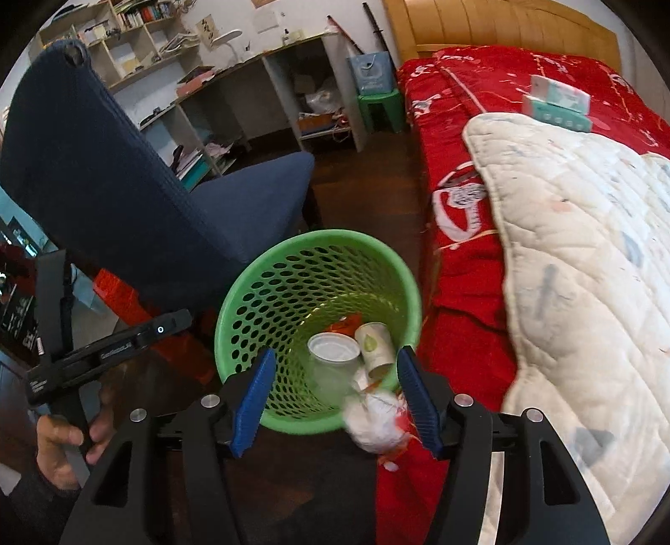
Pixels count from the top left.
I need to know: is the point at (x=237, y=468) over 10 inches from the camera?
Yes.
Which of these two is further from the camera: the point at (x=321, y=193), the point at (x=385, y=203)?
The point at (x=321, y=193).
Please tell me the depth of the point at (x=256, y=484) as seen from the camera.
21.2 inches.
distance from camera to the point at (x=343, y=452)?
21.8 inches.
Next: the point at (x=430, y=272) or the point at (x=143, y=302), which is closer to the camera?
The point at (x=430, y=272).
